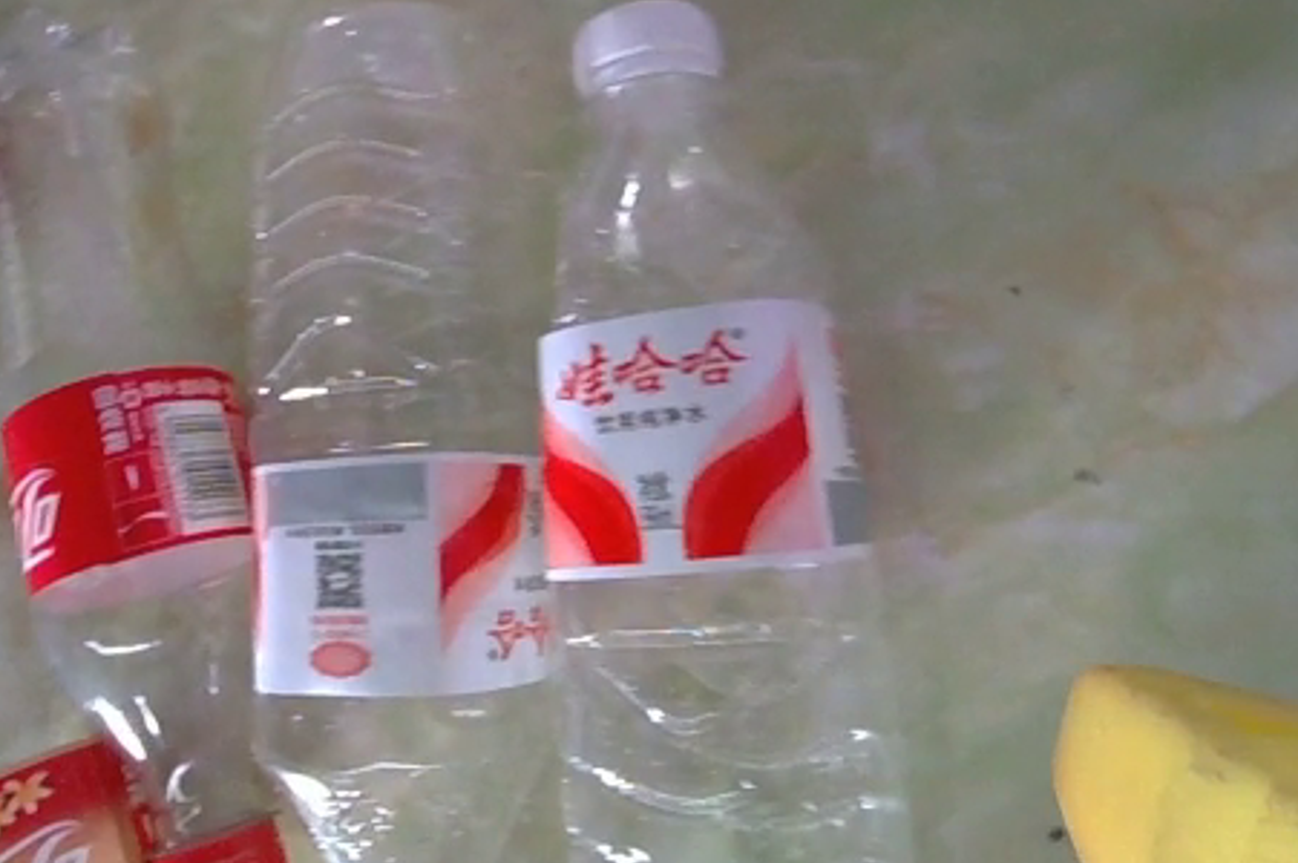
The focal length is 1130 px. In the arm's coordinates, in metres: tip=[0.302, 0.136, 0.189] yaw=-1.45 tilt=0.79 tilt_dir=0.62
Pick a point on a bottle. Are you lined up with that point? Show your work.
Bottle: pixel (735, 783)
Going straight down, the gripper lands at: (813, 641)
Gap right in the picture: about -0.015 m
Gap up in the picture: about -0.024 m
Picture right, in the arm's axes = (cos(yaw), sin(yaw)) = (cos(-1.45), sin(-1.45)) = (0.121, -0.993)
Picture up, in the arm's axes = (-sin(yaw), cos(yaw)) = (0.993, 0.121)
Move = gap right * picture right + gap up * picture up = -0.015 * (0.121, -0.993) + (-0.024) * (0.993, 0.121) = (-0.026, 0.012) m
Target = tip + move = (0.302, 0.136) + (-0.026, 0.012) = (0.276, 0.148) m
Distance to move = sqrt((-0.026)^2 + 0.012^2) = 0.029 m
Lined up (within 0.02 m)? 0.029 >= 0.02, so no
